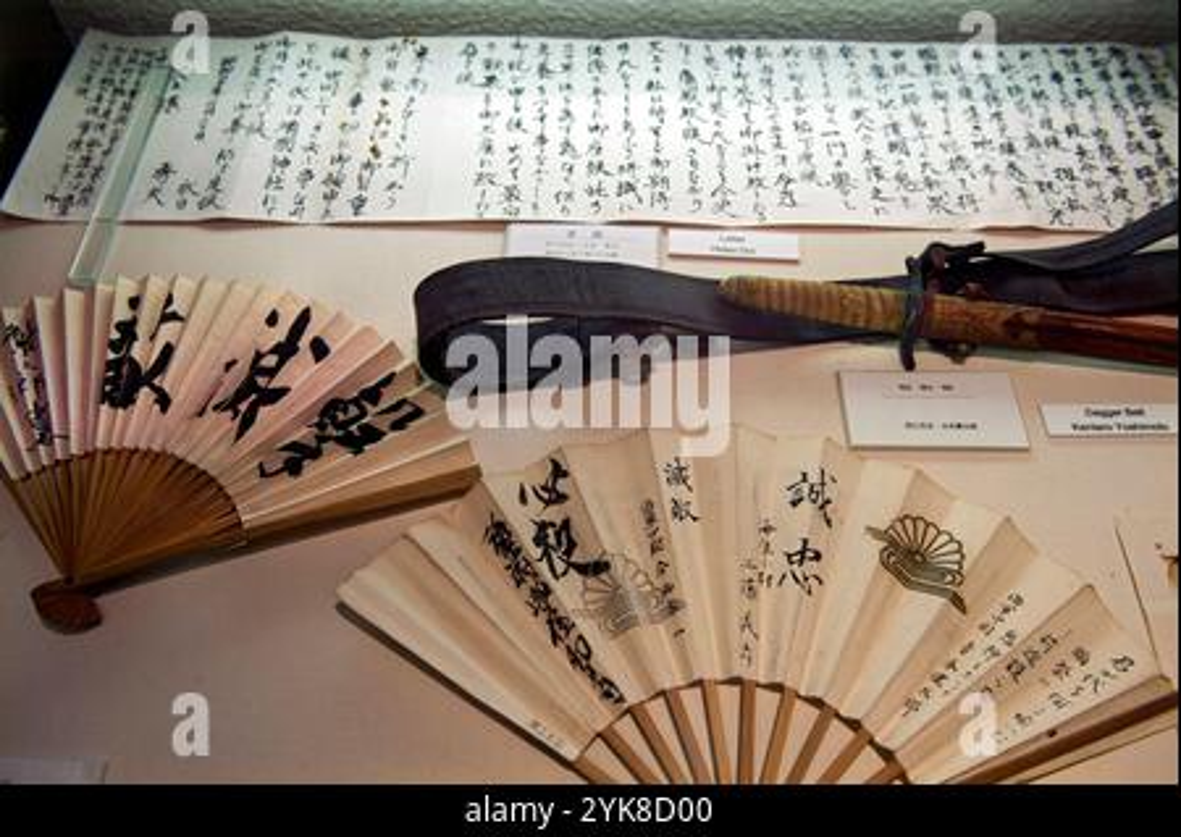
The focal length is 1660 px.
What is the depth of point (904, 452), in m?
0.895
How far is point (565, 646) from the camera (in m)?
0.804
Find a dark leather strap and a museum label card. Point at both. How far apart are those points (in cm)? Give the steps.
Dark leather strap: pixel (709, 313), depth: about 96.9 cm
Museum label card: pixel (932, 410), depth: about 91.1 cm
Difference across the image: about 13.1 cm
Depth difference = 96.9 - 91.1 = 5.8 cm
Distance = sqrt(difference across the image^2 + depth difference^2) = sqrt(13.1^2 + 5.8^2) = 14.3 cm
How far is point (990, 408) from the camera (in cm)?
91.0
